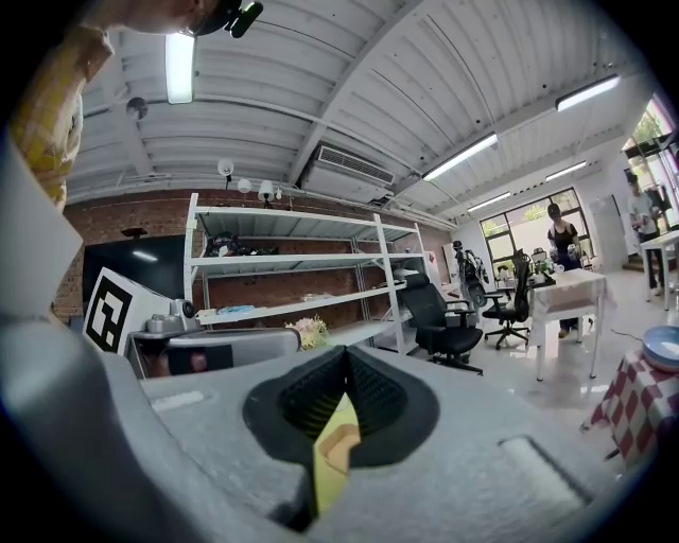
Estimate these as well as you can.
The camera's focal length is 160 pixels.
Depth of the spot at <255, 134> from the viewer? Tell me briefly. 1.48 meters, roughly.
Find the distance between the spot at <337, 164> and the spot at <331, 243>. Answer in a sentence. I get 1.15 meters.
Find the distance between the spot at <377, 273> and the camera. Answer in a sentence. The depth is 2.88 meters.
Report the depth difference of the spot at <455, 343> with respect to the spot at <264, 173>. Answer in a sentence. Depth difference is -1.01 meters.
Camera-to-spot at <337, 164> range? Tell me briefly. 1.90 meters from the camera.
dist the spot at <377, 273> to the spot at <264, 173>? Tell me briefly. Looks like 2.55 meters.
